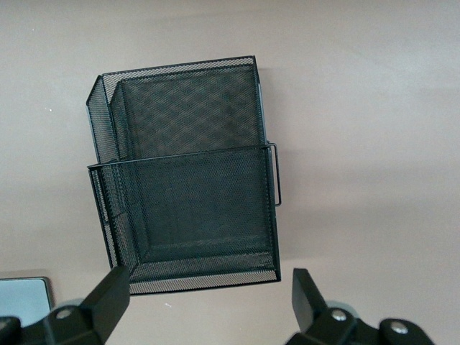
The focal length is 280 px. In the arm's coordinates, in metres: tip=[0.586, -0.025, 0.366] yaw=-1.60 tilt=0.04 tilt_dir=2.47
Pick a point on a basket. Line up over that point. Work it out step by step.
Basket: at (182, 176)
Where the gripper would land: (228, 176)
Error right in the image ≈ -0.086 m
Error up in the image ≈ 0.001 m
Image right, in the arm's axes = (cos(yaw), sin(yaw)) = (cos(-1.60), sin(-1.60)) = (-0.029, -1.000)
Image up, in the arm's axes = (-sin(yaw), cos(yaw)) = (1.000, -0.029)
Move = error right × image right + error up × image up = -0.086 × (-0.029, -1.000) + 0.001 × (1.000, -0.029) = (0.003, 0.086) m
New position = tip + move = (0.586, -0.025) + (0.003, 0.086) = (0.589, 0.061) m
Distance to move = √(0.003² + 0.086²) = 0.086 m
Lined up before the move (within 0.02 m)? 0.086 ≥ 0.02, so no
